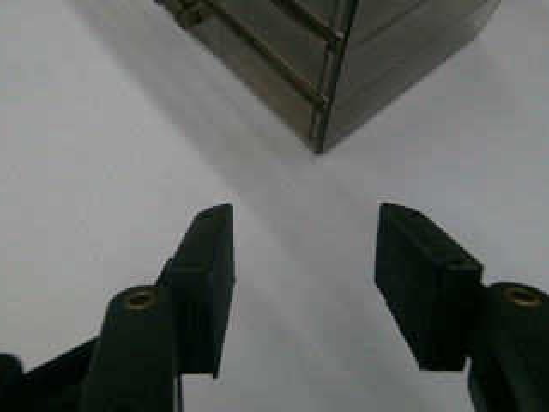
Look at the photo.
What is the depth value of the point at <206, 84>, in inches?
8.2 inches.
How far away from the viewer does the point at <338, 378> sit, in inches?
6.0 inches.
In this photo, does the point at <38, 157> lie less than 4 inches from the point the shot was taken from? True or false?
False.
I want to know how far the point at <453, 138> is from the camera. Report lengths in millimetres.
196 millimetres.
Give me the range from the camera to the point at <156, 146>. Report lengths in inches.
7.6 inches.
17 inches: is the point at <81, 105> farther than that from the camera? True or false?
False.
